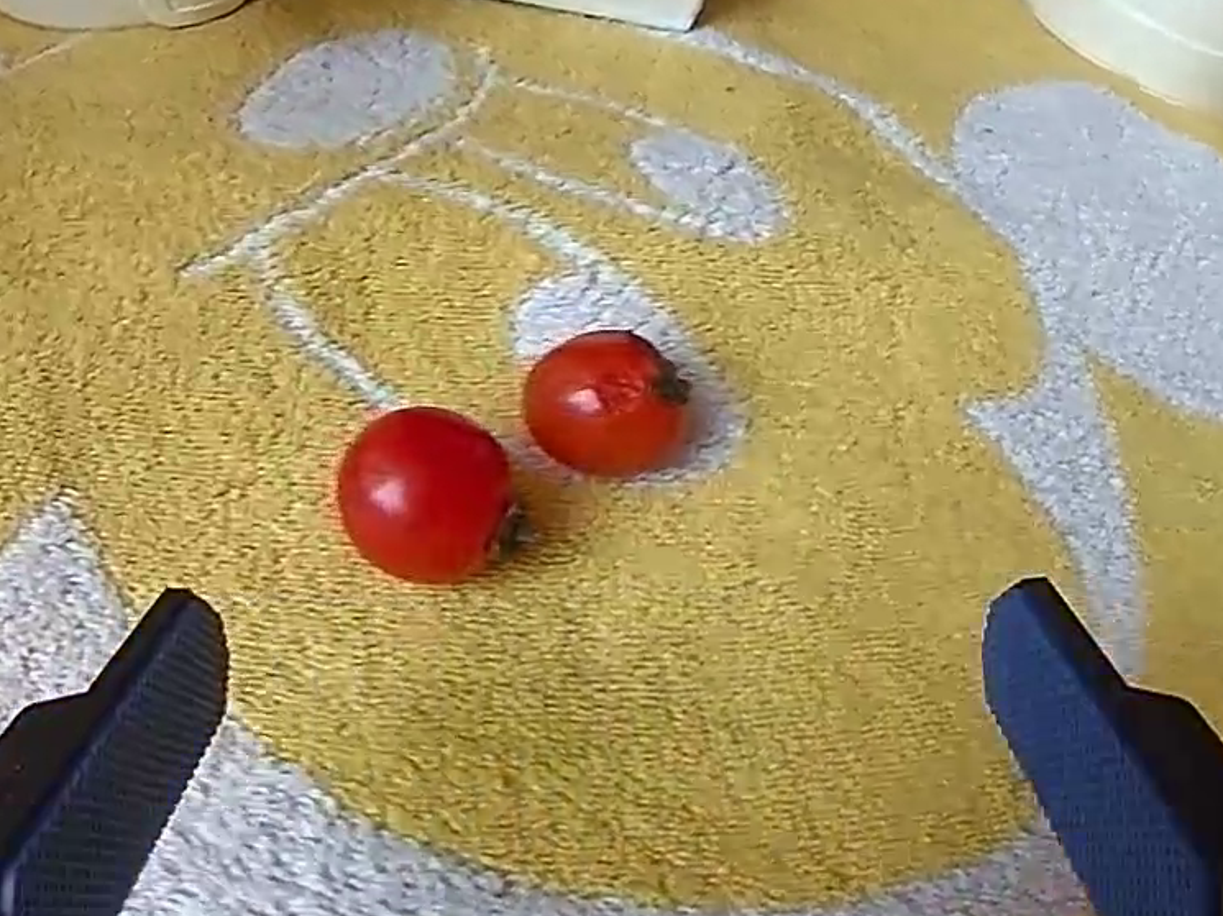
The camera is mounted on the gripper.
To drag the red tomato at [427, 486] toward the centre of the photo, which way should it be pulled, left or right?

right

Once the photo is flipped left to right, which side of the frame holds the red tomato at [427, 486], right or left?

right

